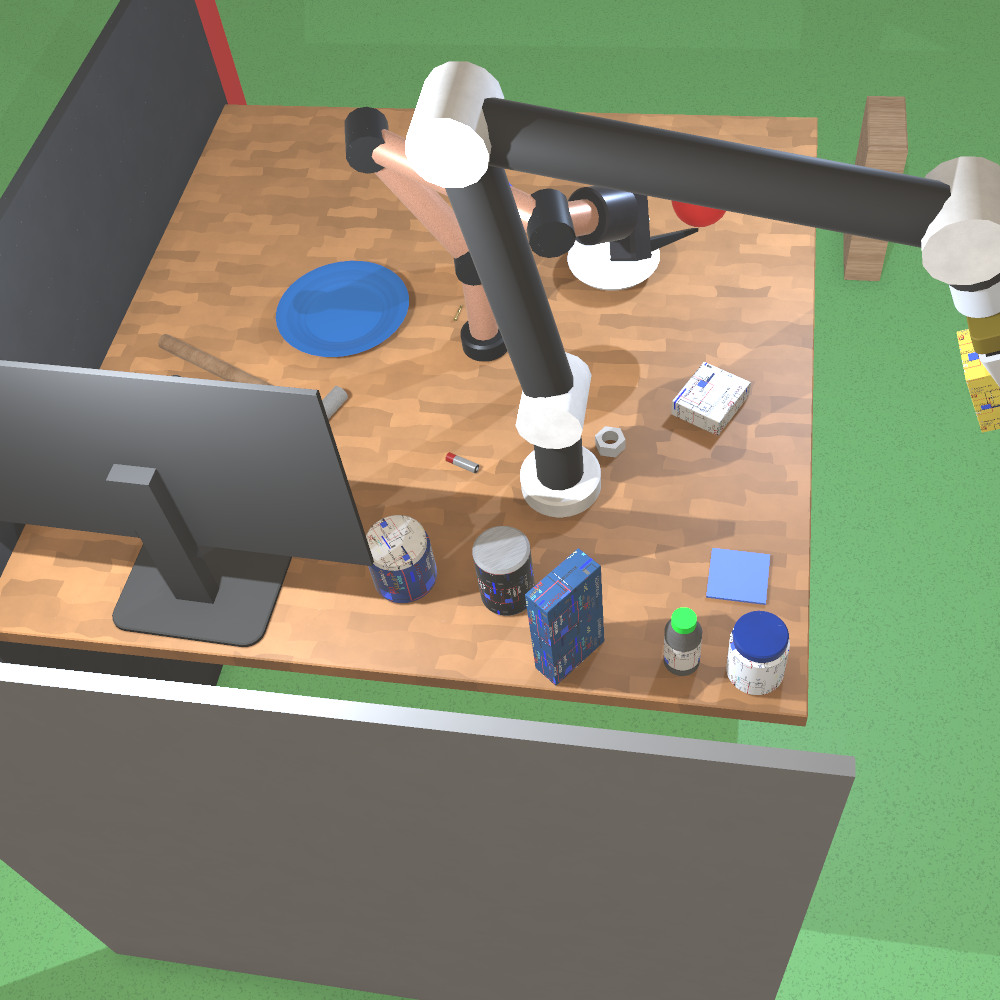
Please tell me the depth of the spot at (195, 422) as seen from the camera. roughly 1.34 meters
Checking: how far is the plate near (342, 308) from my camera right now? roughly 1.96 meters
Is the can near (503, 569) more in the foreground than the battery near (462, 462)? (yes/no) yes
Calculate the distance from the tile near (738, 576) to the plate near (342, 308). roughly 0.80 meters
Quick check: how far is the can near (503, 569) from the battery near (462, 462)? roughly 0.28 meters
